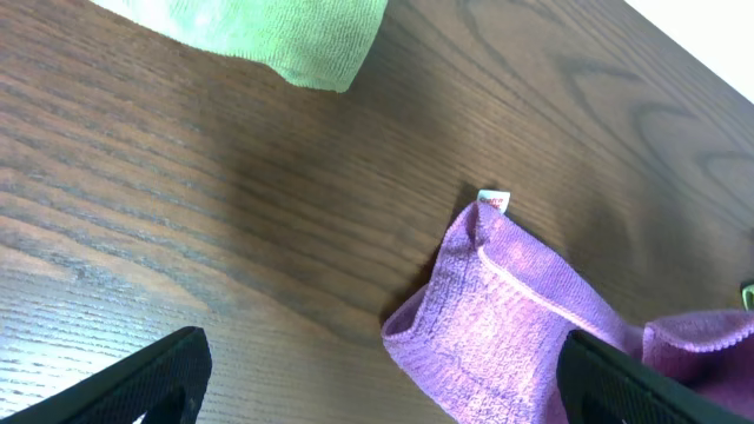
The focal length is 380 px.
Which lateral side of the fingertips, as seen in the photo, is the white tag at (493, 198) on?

right

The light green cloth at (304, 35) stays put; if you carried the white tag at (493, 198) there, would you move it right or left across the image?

left

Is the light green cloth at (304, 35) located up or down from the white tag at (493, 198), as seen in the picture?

up

